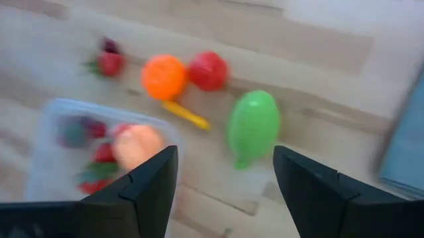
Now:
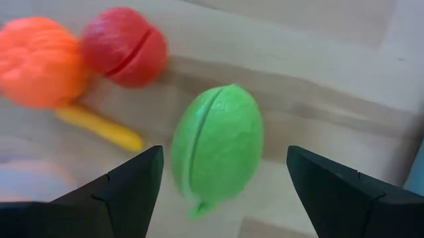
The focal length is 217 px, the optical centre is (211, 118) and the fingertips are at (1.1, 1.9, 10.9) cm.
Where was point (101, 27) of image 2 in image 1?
[197, 60]
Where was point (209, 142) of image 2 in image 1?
[245, 124]
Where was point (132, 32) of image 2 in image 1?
[212, 63]
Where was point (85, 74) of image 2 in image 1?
[184, 84]
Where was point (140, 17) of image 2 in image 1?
[217, 56]
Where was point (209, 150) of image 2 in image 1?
[245, 129]
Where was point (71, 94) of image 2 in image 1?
[176, 93]
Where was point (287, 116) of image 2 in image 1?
[300, 115]
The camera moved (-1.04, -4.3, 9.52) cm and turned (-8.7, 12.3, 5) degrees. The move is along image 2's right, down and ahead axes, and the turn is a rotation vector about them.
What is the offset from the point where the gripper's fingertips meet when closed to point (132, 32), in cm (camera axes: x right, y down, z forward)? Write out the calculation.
Same point in image 1: (212, 63)
Lens distortion: small
Without the rotation = (212, 63) rotated by (8.7, -12.3, -5) degrees = (157, 26)
Disparity in x = 157 - 132 = 25 px
Pixels from centre = 157 - 211 = -54 px
Depth = (focal length * move right - pixels from centre * move ahead) / disparity = (217 * (-1.04) - (-54) * 9.52) / 25 = (-225.68 - (-514.08)) / 25 = 288.4 / 25 = 11.5 cm
Right of the camera = (x - centre x) * depth / focal length = (132 - 211) * 11.5 / 217 = -4.2 cm
Down from the camera = (y - centre y) * depth / focal length = (32 - 118) * 11.5 / 217 = -4.6 cm
From the fingertips = (right, down, depth) - fingertips = (-4.2, -4.6, 11.5) - (1.1, 1.9, 10.9) = (-5.3, -6.5, 0.6) cm
Between the fingers? no
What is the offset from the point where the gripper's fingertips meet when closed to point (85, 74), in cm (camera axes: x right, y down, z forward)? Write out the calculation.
Same point in image 1: (184, 84)
Lens distortion: small
Without the rotation = (184, 84) rotated by (8.7, -12.3, -5) degrees = (128, 51)
Disparity in x = 128 - 85 = 43 px
Pixels from centre = 128 - 211 = -83 px
Depth = (focal length * move right - pixels from centre * move ahead) / disparity = (217 * (-1.04) - (-83) * 9.52) / 43 = (-225.68 - (-790.16)) / 43 = 564.48 / 43 = 13.1 cm
Right of the camera = (x - centre x) * depth / focal length = (85 - 211) * 13.1 / 217 = -7.6 cm
Down from the camera = (y - centre y) * depth / focal length = (74 - 118) * 13.1 / 217 = -2.7 cm
From the fingertips = (right, down, depth) - fingertips = (-7.6, -2.7, 13.1) - (1.1, 1.9, 10.9) = (-8.7, -4.6, 2.2) cm
Between the fingers? no
